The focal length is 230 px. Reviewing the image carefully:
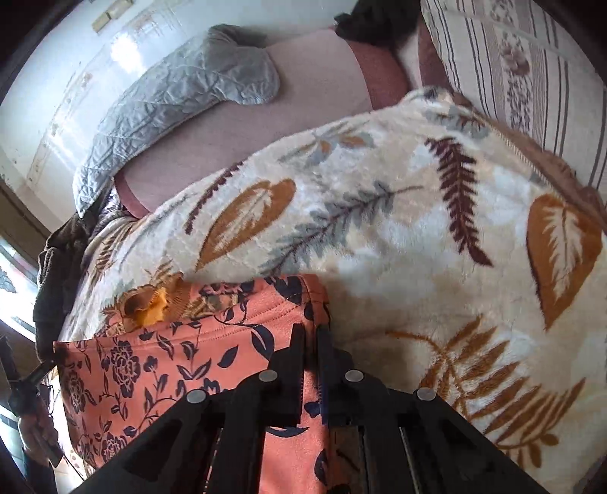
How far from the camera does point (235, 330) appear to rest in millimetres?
182

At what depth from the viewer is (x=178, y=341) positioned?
0.657 ft

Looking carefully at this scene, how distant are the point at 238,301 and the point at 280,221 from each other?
0.120 meters

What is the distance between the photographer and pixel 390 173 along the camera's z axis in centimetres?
26.1

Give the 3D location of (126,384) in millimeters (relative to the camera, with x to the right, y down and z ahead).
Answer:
(-224, 144, 198)

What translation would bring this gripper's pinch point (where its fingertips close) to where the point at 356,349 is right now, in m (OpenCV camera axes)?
(0.035, 0.024, 0.035)

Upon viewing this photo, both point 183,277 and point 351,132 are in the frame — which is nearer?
point 183,277

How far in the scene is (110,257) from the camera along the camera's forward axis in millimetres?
458

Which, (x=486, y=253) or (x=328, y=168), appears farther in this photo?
(x=328, y=168)

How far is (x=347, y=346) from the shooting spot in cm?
16.9

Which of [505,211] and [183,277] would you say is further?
[183,277]

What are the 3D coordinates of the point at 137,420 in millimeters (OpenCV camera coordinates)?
(-196, 175, 171)

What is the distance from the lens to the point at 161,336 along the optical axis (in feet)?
0.700

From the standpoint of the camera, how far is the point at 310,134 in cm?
40.4

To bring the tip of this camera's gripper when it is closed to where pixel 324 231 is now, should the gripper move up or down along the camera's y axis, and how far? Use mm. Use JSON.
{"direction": "up", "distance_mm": 74}

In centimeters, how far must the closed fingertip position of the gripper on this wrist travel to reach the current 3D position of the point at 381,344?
6.0

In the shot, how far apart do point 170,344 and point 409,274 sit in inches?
9.26

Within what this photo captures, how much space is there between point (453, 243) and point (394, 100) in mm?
397

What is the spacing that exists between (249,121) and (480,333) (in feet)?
1.673

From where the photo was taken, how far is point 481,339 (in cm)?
13.6

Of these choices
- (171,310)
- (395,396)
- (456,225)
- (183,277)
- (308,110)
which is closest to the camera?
(395,396)

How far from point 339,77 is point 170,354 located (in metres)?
0.537

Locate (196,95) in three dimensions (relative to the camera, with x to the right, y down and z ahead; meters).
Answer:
(-0.212, -0.327, 0.319)

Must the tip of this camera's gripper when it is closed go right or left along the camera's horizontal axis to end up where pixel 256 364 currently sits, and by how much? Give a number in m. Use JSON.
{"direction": "left", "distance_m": 0.039}

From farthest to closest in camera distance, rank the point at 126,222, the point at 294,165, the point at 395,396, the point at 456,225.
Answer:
the point at 126,222 → the point at 294,165 → the point at 456,225 → the point at 395,396

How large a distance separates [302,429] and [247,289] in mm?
131

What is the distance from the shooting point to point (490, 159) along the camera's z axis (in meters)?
0.215
